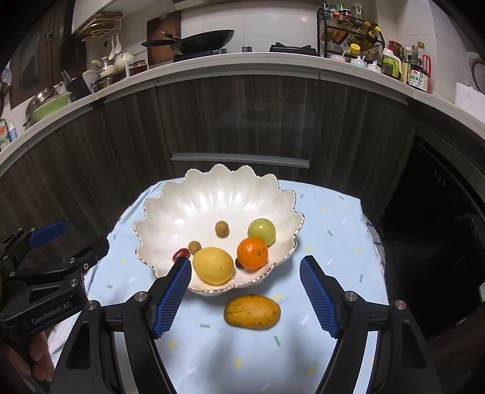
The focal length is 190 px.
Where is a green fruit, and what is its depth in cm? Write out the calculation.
Location: (261, 232)
Endpoints: (250, 224), (276, 237)
Apparent span = sqrt((276 - 250)^2 + (237 - 224)^2) = 29 px
True span: about 4.8 cm
Depth = focal length * true span / apparent span = 190 * 4.8 / 29 = 31.4 cm
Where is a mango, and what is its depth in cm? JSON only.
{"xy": [252, 311], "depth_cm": 21.2}
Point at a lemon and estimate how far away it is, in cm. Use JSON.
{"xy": [212, 264], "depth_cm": 24.0}
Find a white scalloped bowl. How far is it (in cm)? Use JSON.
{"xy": [212, 194], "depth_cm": 40.3}
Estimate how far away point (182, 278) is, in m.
0.097
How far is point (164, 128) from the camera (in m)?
0.666
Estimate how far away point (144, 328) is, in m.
0.054
